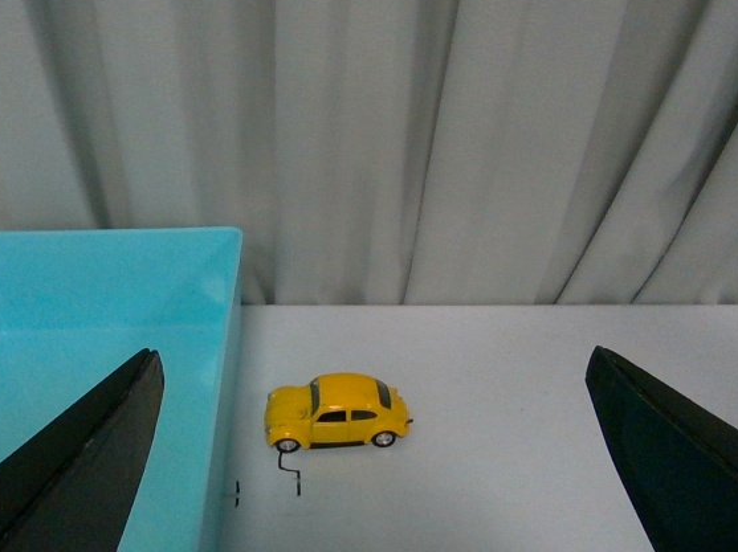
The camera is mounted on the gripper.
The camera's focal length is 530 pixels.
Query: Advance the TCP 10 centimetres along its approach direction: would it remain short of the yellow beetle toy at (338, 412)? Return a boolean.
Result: true
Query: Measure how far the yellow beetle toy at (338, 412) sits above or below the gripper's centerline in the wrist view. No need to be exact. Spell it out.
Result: down by twenty-two centimetres
